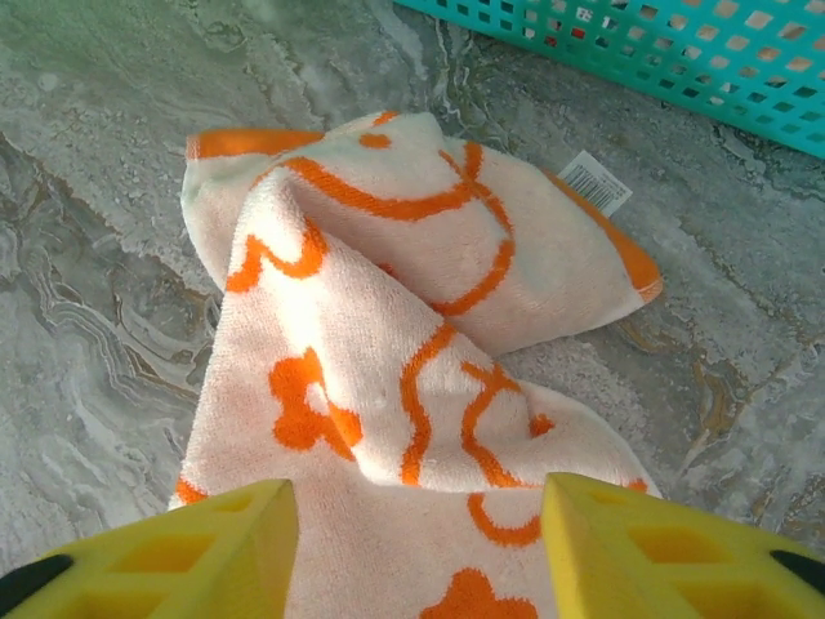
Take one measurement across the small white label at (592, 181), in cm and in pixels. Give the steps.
Actual span ≈ 3.0 cm
Edges: (571, 163), (620, 206)
Span in the image = √((620 − 571)² + (206 − 163)²) = 65 px
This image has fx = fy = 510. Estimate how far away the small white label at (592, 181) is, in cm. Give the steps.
Depth = focal length × actual span ÷ span in the image = 510 × 3.0 ÷ 65 = 23.5 cm
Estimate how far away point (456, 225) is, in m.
0.17
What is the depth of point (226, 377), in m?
0.18
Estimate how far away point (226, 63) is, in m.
0.25
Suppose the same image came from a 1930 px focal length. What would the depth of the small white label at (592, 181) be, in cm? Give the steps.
Depth = focal length × actual span ÷ span in the image = 1930 × 3.0 ÷ 65 = 89.1 cm
